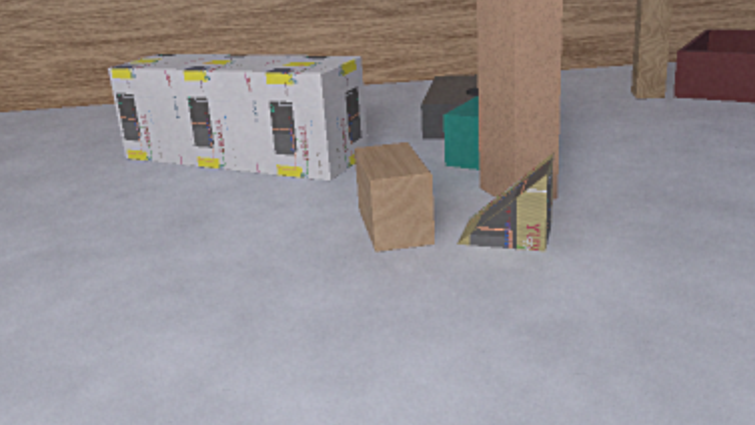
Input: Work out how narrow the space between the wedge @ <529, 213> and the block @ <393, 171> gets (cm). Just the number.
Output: 1.4
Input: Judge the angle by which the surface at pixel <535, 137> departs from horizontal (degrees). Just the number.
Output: 90
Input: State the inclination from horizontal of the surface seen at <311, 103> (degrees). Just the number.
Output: 90
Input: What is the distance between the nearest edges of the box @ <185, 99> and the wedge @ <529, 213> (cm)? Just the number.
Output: 13.4
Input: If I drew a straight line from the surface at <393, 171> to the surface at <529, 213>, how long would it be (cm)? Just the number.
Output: 8.5
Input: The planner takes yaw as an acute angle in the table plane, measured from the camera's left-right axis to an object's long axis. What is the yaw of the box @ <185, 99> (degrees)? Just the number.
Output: 26
